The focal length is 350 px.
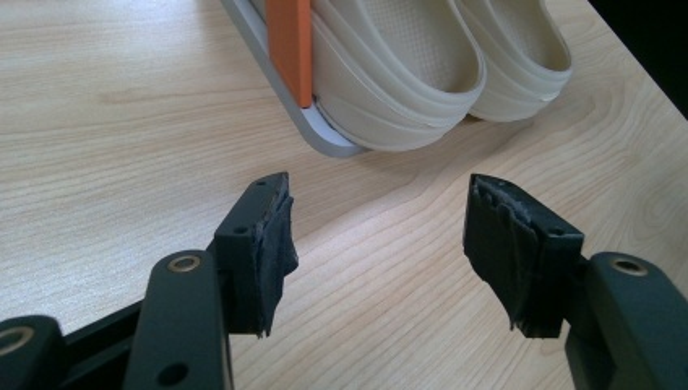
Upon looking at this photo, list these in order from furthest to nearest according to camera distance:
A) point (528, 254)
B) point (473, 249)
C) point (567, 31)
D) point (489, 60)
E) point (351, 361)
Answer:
point (567, 31), point (489, 60), point (351, 361), point (473, 249), point (528, 254)

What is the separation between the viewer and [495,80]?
0.22 m

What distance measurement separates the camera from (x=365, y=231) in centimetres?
19.2

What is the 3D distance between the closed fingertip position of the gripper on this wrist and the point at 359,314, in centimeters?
8.2

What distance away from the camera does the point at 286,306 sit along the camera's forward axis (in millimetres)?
159

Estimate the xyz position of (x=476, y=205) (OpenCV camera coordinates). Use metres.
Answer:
(0.036, 0.003, 0.097)

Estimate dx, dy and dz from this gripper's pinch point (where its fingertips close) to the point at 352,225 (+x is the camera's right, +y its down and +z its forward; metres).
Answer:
(-0.005, 0.014, 0.079)

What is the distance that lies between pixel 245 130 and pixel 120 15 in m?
0.09

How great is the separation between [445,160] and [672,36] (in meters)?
0.60

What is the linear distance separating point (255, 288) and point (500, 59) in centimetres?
21.1

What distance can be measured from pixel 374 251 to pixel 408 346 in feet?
0.17

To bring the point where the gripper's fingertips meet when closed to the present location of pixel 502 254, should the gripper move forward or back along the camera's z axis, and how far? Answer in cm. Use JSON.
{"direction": "back", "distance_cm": 2.7}

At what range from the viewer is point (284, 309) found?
0.16 m

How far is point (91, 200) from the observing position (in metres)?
0.14

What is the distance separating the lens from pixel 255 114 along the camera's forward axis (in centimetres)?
19.5

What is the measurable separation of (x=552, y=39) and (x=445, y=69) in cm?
10.6

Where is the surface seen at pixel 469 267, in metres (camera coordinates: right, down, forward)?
(0.076, 0.043, 0.212)

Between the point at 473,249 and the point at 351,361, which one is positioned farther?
the point at 351,361

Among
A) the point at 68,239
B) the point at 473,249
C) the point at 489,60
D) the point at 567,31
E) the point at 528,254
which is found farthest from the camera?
the point at 567,31

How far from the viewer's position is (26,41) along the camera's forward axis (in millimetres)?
161

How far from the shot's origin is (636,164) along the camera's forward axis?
0.36 metres

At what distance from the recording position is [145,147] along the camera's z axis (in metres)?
0.16

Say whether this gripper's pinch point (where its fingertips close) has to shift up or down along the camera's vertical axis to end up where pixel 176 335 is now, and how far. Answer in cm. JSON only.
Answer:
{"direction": "down", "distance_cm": 1.9}

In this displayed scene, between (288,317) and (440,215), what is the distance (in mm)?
114

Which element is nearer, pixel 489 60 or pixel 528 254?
pixel 528 254

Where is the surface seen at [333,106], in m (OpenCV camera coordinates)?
(-0.006, -0.048, 0.189)

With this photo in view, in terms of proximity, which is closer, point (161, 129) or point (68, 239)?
point (68, 239)
